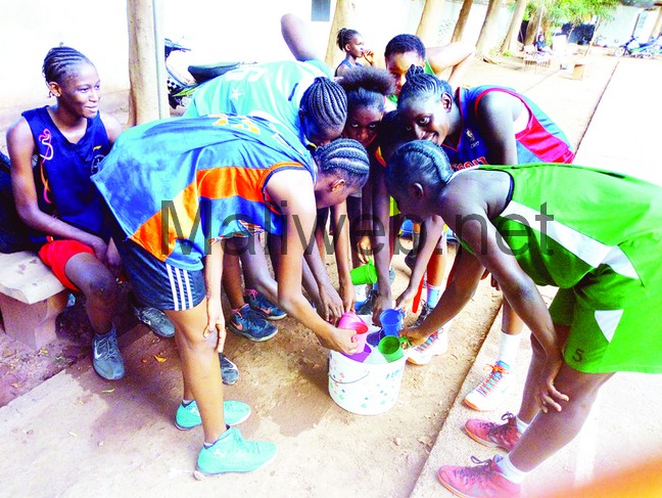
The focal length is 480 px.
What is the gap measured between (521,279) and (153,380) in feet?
5.80

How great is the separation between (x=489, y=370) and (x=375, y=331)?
2.31ft

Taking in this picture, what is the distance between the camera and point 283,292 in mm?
1689

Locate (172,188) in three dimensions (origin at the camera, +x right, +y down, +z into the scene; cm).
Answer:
(-49, -19, 149)

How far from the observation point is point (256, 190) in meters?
1.49

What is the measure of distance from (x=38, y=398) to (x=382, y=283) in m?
1.65

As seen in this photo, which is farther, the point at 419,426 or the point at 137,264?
the point at 419,426

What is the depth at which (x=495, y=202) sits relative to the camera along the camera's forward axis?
4.85ft

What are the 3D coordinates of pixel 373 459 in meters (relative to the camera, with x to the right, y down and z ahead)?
(0.18, 0.89, 2.02)

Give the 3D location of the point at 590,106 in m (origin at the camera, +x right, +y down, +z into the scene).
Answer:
(5.13, -2.80, 9.48)

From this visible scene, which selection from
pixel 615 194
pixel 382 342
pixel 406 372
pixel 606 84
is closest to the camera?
pixel 615 194

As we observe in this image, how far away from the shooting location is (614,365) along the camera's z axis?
55.5 inches

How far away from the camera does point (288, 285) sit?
1669 mm

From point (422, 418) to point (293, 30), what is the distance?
236 centimetres

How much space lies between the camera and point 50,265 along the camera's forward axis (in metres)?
2.24

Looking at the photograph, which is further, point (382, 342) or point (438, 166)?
point (382, 342)

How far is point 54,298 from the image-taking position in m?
2.31

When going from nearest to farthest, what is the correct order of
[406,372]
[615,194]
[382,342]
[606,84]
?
[615,194]
[382,342]
[406,372]
[606,84]

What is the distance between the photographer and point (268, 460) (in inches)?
76.8

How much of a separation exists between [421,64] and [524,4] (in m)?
16.7

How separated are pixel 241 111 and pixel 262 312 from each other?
118cm

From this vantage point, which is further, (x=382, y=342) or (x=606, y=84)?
(x=606, y=84)

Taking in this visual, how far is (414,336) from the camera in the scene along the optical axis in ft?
7.17
